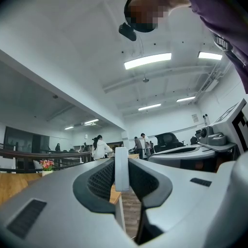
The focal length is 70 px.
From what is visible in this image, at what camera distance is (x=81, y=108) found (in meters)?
1.823

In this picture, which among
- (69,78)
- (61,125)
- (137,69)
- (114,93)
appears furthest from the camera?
(61,125)

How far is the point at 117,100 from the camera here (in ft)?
12.591

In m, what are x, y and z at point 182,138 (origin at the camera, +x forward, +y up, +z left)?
(4.164, -0.972, -3.967)

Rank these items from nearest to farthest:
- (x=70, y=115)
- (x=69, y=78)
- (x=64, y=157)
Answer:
1. (x=64, y=157)
2. (x=69, y=78)
3. (x=70, y=115)

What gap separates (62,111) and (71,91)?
127.62 inches

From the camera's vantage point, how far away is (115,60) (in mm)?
1957

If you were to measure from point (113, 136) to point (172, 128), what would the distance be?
4.178 metres

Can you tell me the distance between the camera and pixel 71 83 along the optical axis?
135.4cm

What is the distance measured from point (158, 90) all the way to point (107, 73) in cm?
277.1

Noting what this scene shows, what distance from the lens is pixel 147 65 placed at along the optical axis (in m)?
2.248

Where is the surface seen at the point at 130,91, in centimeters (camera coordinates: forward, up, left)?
(336.8, 159.1, -30.1)

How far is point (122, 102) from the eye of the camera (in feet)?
13.375

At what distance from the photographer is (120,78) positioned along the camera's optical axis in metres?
2.731

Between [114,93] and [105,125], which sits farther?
[105,125]

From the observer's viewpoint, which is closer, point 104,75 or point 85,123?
point 104,75

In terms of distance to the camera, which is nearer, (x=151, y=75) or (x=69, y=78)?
(x=69, y=78)

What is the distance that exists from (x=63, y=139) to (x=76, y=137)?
3.719 ft

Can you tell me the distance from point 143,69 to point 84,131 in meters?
6.042

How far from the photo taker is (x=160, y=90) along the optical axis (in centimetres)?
355.8

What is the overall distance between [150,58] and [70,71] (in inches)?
77.38

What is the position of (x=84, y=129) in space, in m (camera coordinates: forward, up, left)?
(5.816, -0.490, 3.396)

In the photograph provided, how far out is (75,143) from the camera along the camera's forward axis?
5.597m
